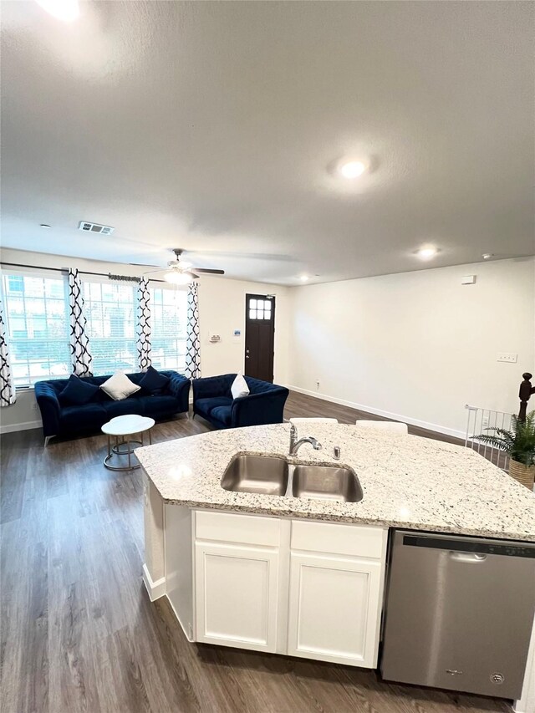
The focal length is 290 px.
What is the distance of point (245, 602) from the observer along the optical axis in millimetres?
1396

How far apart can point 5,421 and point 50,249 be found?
2676mm

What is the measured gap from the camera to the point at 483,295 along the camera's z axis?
168 inches

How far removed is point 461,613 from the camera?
1.26m

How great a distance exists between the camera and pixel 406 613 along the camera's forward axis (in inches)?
50.9

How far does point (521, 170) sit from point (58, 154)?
2873 mm

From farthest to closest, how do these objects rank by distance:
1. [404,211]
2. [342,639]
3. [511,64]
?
1. [404,211]
2. [342,639]
3. [511,64]

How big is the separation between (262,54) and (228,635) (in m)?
2.58

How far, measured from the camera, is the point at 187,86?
4.09 ft

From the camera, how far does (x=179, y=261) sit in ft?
12.2

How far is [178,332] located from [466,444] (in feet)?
17.9

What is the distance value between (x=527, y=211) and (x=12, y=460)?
5882 mm

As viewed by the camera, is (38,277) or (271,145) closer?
(271,145)

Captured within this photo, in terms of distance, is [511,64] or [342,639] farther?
[342,639]

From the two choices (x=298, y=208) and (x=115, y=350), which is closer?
(x=298, y=208)

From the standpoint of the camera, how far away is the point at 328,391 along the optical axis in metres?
6.70

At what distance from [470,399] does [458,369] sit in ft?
1.61

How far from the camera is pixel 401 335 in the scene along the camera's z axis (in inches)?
206

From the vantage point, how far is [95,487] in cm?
292

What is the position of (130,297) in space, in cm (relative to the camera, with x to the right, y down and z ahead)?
(-255, -109, 531)

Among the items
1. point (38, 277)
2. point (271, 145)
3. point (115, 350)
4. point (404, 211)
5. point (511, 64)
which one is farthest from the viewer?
point (115, 350)

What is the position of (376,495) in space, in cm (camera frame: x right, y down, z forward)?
(53, 67, 138)

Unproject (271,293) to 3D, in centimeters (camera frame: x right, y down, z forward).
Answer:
(10, -159, 723)
